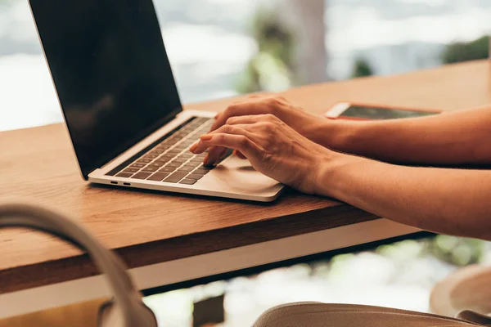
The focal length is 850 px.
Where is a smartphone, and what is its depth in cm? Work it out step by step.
Pixel: (374, 112)
Edge pixels: (327, 111), (440, 112)
Span in the image = sqrt((440 - 327)^2 + (112 - 111)^2) = 113 px
Real span: about 14.4 cm
Distance = focal length * real span / span in the image = 850 * 14.4 / 113 = 108.3 cm
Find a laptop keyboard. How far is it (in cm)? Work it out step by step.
Pixel: (172, 158)
Edge pixels: (117, 176), (213, 121)
Span in the image = sqrt((213 - 117)^2 + (176 - 121)^2) = 111 px
Real span: about 12.2 cm
Distance = focal length * real span / span in the image = 850 * 12.2 / 111 = 93.4 cm
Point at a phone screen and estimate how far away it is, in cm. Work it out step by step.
Pixel: (382, 113)
Edge pixels: (343, 112), (437, 113)
Span in the image = sqrt((437 - 343)^2 + (113 - 112)^2) = 94 px
Real span: about 12.0 cm
Distance = focal length * real span / span in the image = 850 * 12.0 / 94 = 108.5 cm
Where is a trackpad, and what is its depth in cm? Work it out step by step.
Pixel: (240, 179)
Edge pixels: (208, 173), (282, 186)
Span in the image = sqrt((282 - 208)^2 + (186 - 173)^2) = 75 px
Real span: about 8.0 cm
Distance = focal length * real span / span in the image = 850 * 8.0 / 75 = 90.7 cm
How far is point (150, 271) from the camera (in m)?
0.823
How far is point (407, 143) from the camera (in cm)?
95.5
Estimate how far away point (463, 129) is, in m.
0.961
